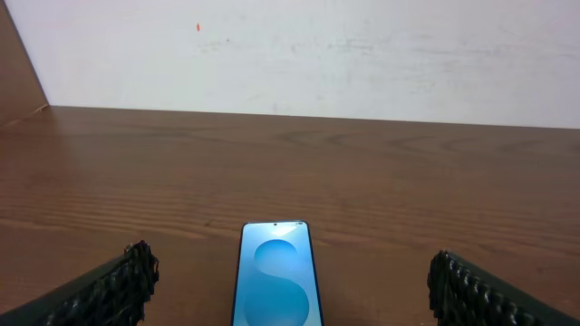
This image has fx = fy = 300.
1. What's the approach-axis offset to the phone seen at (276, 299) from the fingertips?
10.6 centimetres
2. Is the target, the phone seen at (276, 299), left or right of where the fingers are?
left
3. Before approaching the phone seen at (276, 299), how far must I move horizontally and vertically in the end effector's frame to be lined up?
1.3 centimetres left and 14.6 centimetres down
